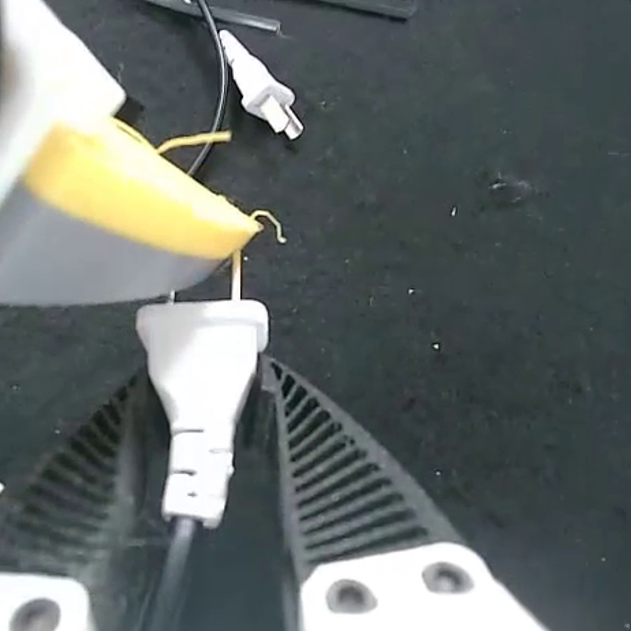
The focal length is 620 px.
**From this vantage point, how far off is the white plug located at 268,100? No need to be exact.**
Approximately 24 centimetres.

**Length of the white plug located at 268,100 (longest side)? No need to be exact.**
Approximately 4 centimetres.

